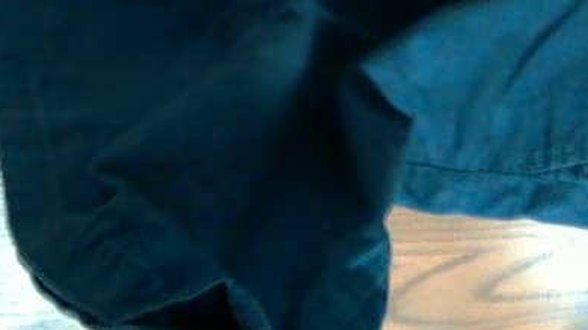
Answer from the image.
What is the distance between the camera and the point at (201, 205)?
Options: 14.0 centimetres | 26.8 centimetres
26.8 centimetres
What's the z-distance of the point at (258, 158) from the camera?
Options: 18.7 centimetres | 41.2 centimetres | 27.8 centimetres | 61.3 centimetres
27.8 centimetres
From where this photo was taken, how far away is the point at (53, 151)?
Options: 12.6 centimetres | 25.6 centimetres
25.6 centimetres
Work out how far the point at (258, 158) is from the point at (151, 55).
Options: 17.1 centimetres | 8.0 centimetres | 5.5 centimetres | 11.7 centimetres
8.0 centimetres
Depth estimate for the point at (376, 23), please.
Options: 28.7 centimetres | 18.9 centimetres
28.7 centimetres
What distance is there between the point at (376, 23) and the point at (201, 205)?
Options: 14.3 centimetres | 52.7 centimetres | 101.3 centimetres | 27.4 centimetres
14.3 centimetres
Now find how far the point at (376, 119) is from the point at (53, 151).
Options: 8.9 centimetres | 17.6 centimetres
17.6 centimetres
